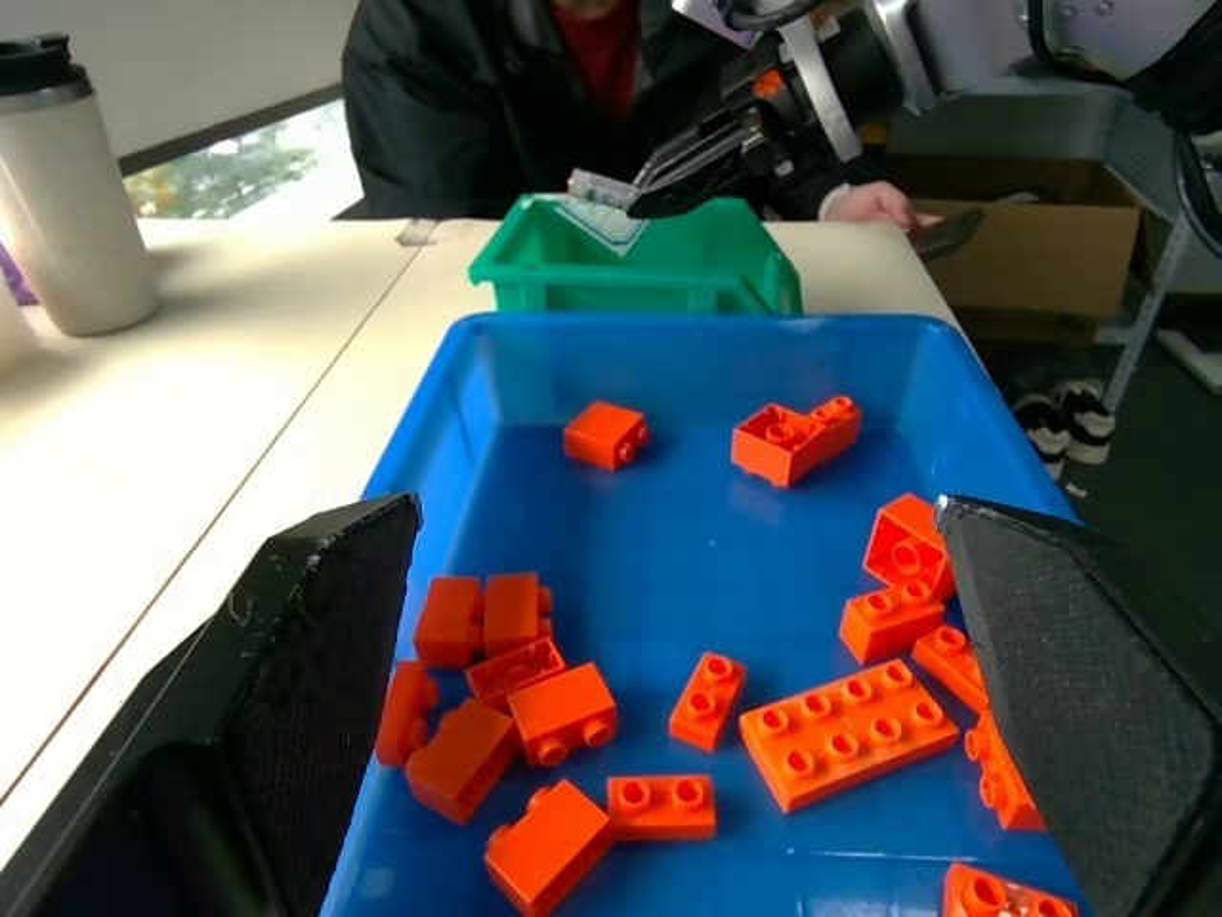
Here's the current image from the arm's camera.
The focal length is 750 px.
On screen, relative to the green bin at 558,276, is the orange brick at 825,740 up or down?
down
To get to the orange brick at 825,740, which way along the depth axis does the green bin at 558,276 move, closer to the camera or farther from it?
closer
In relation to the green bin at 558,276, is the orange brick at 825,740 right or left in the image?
right
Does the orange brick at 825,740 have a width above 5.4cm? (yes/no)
no
